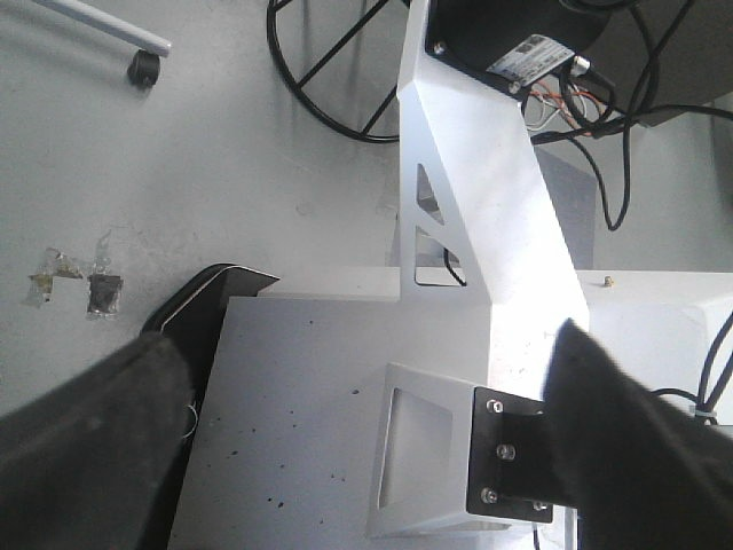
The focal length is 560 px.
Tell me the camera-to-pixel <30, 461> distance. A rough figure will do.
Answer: 3 inches
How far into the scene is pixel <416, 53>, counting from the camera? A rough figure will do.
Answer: 16 inches
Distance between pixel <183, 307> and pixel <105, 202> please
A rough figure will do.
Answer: 11 inches
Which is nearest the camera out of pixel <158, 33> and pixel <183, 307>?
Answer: Pixel <183, 307>
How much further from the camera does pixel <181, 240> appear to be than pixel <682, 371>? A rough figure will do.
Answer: 23 inches
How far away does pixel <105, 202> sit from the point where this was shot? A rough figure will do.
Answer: 41 inches
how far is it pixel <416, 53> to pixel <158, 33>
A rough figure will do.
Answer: 37 inches
